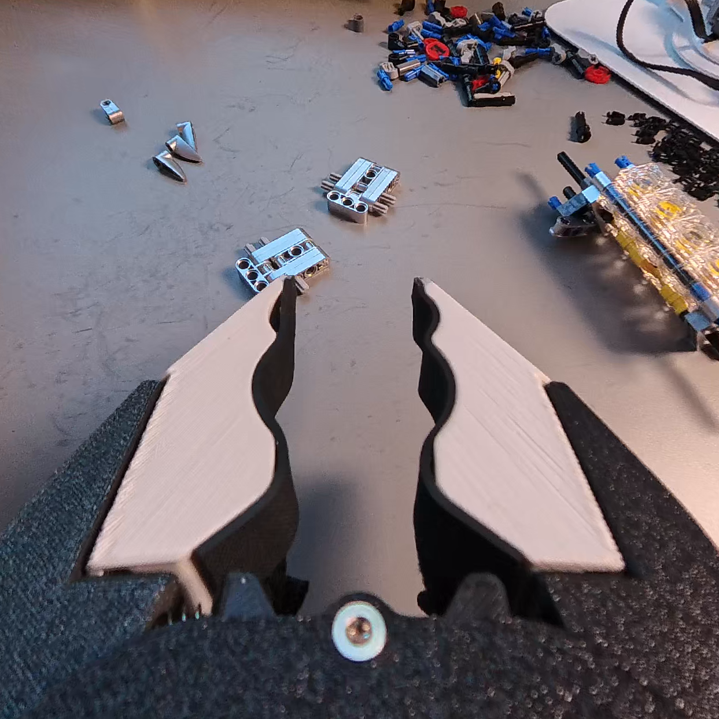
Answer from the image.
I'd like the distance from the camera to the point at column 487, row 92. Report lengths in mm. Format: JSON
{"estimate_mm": 286}

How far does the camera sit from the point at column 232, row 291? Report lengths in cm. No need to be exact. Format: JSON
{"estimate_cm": 22}

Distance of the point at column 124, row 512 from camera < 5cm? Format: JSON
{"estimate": false}

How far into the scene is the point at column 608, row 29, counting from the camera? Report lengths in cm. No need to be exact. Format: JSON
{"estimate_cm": 32}

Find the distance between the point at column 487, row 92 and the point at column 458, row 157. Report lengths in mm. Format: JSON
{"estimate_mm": 63}

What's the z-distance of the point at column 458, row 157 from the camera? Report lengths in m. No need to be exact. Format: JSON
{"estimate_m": 0.26}

